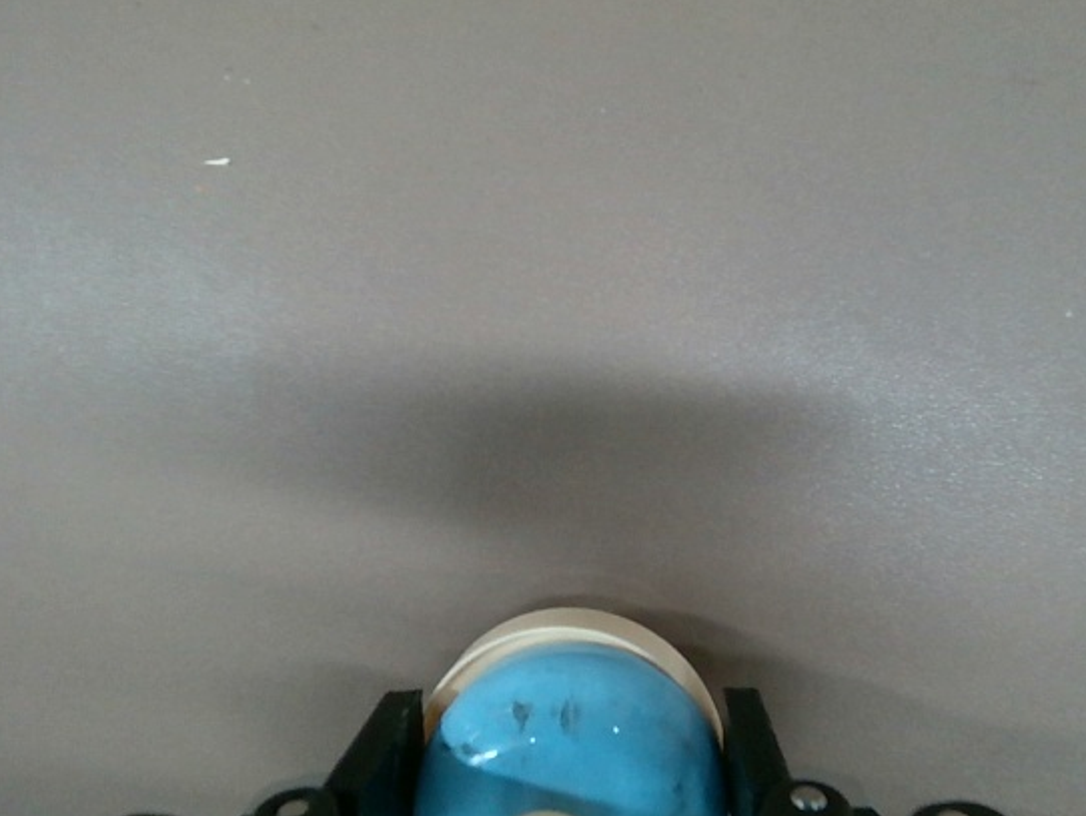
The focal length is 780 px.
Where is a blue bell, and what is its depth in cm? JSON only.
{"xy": [570, 778], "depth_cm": 12.5}
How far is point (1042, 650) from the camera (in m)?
0.166
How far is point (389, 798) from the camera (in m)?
0.131
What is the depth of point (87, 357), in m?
0.196
